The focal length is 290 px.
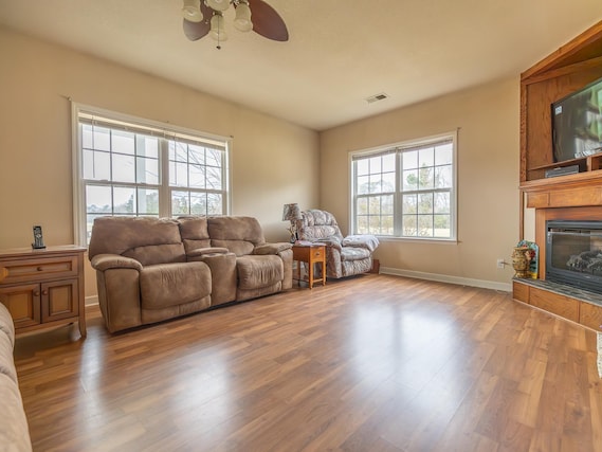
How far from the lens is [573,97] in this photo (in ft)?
9.05

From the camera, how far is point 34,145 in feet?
9.31

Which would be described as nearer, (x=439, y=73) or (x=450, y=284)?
(x=439, y=73)

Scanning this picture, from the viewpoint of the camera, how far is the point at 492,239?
12.0 feet

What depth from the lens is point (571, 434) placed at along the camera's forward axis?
46.2 inches

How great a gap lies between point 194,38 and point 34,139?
194 centimetres

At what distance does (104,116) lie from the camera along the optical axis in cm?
321

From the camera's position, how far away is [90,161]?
318 cm

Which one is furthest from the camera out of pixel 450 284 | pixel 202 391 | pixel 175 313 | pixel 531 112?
pixel 450 284

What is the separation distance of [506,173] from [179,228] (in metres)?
4.06

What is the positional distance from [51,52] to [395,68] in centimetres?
353

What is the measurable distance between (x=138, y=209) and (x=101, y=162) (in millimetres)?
617

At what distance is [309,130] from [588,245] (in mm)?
4301

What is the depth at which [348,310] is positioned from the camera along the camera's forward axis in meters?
2.87

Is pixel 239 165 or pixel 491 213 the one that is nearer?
pixel 491 213

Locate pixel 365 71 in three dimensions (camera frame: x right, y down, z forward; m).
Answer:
(0.76, -1.79, 3.31)

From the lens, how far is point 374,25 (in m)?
2.51

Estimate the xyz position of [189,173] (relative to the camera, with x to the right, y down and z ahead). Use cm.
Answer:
(-148, -71, 392)

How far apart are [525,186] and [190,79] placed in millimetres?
4097

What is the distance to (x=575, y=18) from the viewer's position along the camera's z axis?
7.79 ft

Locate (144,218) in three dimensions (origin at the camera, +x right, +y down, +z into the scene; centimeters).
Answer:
(-170, -8, 321)

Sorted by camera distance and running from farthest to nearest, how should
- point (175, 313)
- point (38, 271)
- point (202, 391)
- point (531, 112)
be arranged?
point (531, 112) → point (175, 313) → point (38, 271) → point (202, 391)

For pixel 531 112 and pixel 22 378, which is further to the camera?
pixel 531 112
